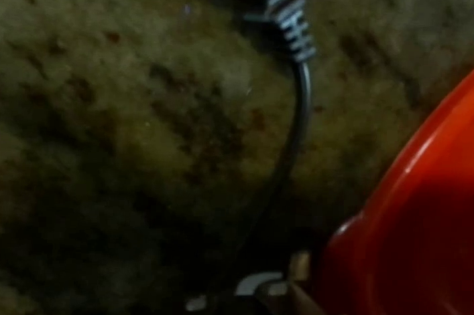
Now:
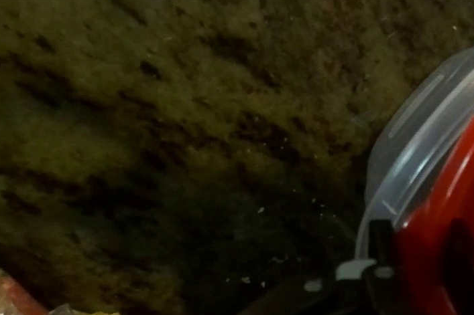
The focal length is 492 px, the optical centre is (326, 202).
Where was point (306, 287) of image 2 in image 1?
on the gripper
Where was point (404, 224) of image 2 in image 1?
moved
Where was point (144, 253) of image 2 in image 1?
out of view
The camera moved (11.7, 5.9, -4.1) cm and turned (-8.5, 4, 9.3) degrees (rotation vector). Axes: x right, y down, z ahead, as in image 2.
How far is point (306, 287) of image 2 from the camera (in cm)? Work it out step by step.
Same point in image 1: it moves with the camera, so can't triangulate
Depth by eye ≈ 11.9 cm
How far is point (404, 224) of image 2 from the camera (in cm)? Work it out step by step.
Same point in image 1: it moved, so can't triangulate
Depth by eye ≈ 15.9 cm
